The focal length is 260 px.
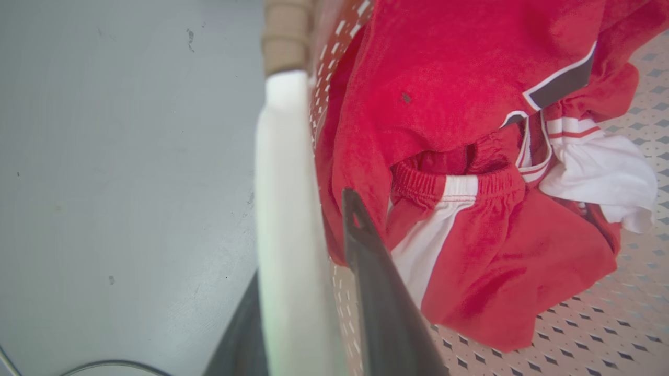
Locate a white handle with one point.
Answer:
(285, 172)

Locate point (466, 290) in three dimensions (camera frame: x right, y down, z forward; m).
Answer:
(0.091, 0.075, 0.171)

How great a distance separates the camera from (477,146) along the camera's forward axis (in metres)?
0.165

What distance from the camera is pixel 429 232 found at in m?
0.171

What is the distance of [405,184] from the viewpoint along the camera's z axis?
6.94 inches

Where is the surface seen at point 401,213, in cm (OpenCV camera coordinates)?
(5.0, 2.5, 18.5)

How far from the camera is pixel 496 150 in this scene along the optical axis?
164 mm

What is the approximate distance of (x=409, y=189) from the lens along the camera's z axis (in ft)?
0.580

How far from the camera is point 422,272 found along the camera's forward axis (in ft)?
0.579

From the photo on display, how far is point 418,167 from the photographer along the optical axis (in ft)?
0.608

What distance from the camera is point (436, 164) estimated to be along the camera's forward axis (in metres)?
0.176
